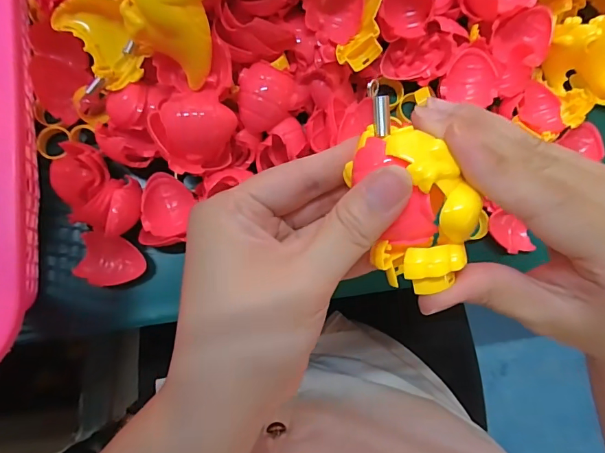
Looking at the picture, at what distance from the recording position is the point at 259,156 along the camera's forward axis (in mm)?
281

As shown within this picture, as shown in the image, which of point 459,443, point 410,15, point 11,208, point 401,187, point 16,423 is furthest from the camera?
point 16,423

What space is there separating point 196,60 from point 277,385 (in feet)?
0.66

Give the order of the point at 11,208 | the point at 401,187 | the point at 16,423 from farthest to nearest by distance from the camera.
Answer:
the point at 16,423, the point at 11,208, the point at 401,187

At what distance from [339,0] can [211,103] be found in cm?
11.0

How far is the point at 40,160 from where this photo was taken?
0.29 m

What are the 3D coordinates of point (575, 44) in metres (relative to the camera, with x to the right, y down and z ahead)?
(0.200, -0.133, 0.294)

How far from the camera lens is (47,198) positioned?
11.27 inches

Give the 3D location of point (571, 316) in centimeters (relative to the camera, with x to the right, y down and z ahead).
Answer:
(10.8, 3.6, 15.9)

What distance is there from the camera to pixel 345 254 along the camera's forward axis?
146 millimetres

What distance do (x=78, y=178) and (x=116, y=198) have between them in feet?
0.12

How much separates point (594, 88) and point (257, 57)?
0.823 feet

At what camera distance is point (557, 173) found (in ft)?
0.48

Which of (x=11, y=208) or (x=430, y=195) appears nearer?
(x=430, y=195)

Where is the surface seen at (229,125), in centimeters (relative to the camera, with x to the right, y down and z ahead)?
(-4.7, -6.5, 25.8)

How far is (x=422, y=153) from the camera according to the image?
14.7 cm

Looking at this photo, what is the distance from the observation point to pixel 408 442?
232 mm

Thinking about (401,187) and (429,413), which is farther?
(429,413)

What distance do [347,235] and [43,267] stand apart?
0.24 m

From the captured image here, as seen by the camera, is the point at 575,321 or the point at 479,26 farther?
the point at 479,26

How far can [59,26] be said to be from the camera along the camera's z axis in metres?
0.26

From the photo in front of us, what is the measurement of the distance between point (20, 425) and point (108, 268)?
0.75 meters

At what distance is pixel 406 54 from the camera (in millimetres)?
308
